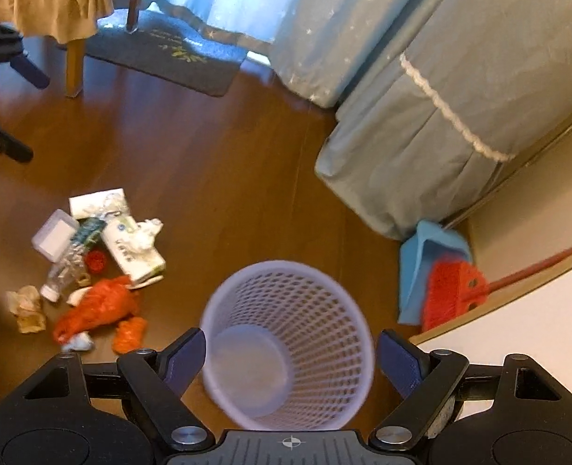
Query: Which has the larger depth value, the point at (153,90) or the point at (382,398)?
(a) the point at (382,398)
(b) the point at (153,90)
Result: (b) the point at (153,90)
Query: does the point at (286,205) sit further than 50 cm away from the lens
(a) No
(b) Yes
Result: (b) Yes
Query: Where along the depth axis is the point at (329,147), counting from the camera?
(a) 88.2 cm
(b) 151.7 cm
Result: (a) 88.2 cm
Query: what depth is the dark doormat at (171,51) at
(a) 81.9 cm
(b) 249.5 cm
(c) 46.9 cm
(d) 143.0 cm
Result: (a) 81.9 cm
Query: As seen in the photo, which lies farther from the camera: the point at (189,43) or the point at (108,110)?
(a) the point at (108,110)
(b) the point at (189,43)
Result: (b) the point at (189,43)
